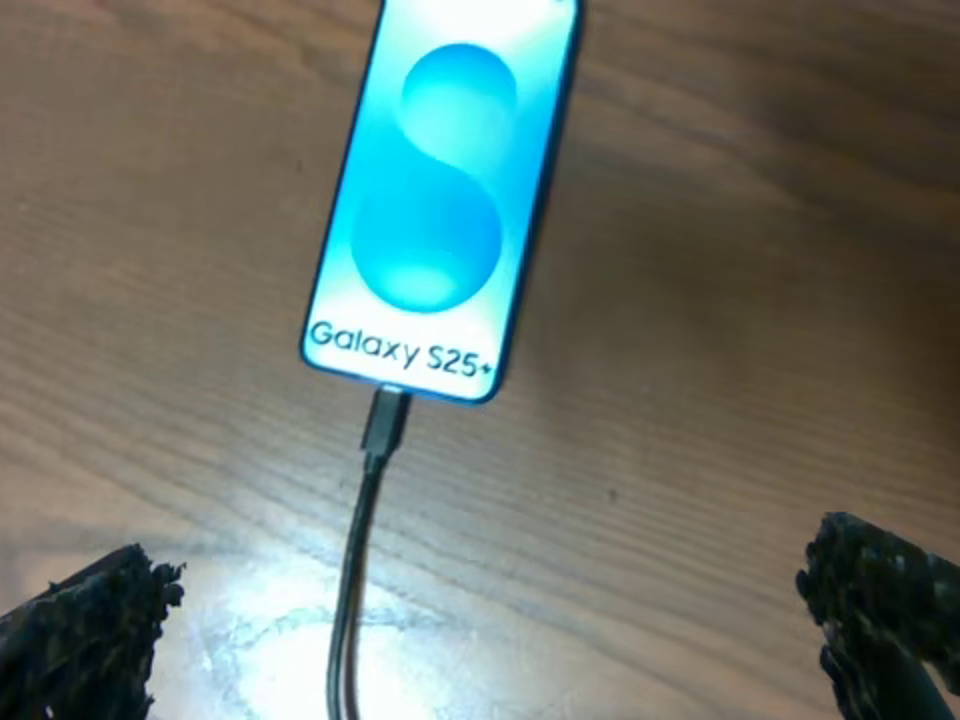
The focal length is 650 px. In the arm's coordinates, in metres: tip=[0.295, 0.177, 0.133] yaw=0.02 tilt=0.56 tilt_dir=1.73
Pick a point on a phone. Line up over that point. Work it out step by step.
Phone: at (471, 71)
Where the gripper would land: (497, 503)
Offset right in the picture ≈ -0.010 m
Offset up in the picture ≈ 0.158 m
Picture right, in the arm's axes = (cos(yaw), sin(yaw)) = (cos(0.02), sin(0.02)) = (1.000, 0.020)
Picture up, in the arm's axes = (-sin(yaw), cos(yaw)) = (-0.020, 1.000)
Move = offset right * picture right + offset up * picture up = -0.010 * (1.000, 0.020) + 0.158 * (-0.020, 1.000) = (-0.013, 0.158) m
New position = tip + move = (0.295, 0.177) + (-0.013, 0.158) = (0.282, 0.335) m
Length of the move = sqrt((-0.013)^2 + 0.158^2) = 0.159 m
Lined up before the move (within 0.02 m)? 0.159 >= 0.02, so no
